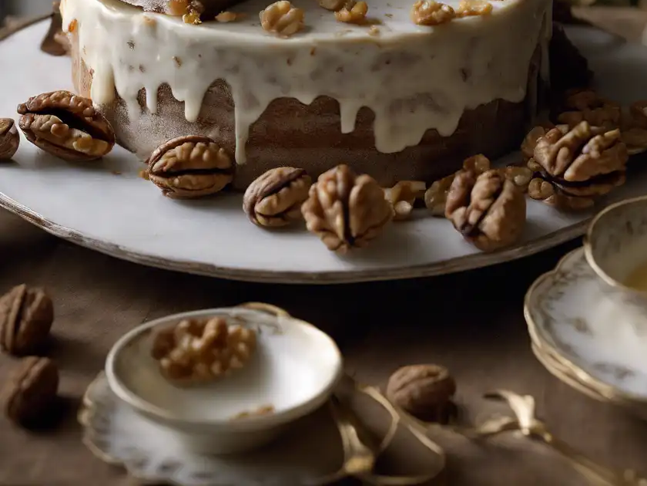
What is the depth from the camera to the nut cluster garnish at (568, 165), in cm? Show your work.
Edge pixels: (522, 151), (628, 152)
Real size across the line of sight ≈ 4.6 cm
Apparent size = √((628 - 522)² + (152 - 151)²) = 106 px
Focal length ≈ 2470 px
Distance = focal length · real size / apparent size = 2470 · 4.6 / 106 = 107.2 cm
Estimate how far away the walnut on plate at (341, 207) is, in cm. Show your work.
Edge pixels: (318, 177), (379, 233)
Real size across the line of sight ≈ 3.4 cm
Apparent size = √((379 - 318)² + (233 - 177)²) = 83 px
Distance = focal length · real size / apparent size = 2470 · 3.4 / 83 = 101.2 cm
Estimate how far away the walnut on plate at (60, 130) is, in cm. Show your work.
Edge pixels: (18, 105), (114, 144)
Real size across the line of sight ≈ 4.6 cm
Apparent size = √((114 - 18)² + (144 - 105)²) = 104 px
Distance = focal length · real size / apparent size = 2470 · 4.6 / 104 = 109.2 cm
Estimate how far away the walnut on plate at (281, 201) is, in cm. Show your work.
Edge pixels: (242, 197), (307, 197)
Real size across the line of sight ≈ 2.7 cm
Apparent size = 307 - 242 = 65 px
Distance = focal length · real size / apparent size = 2470 · 2.7 / 65 = 102.6 cm
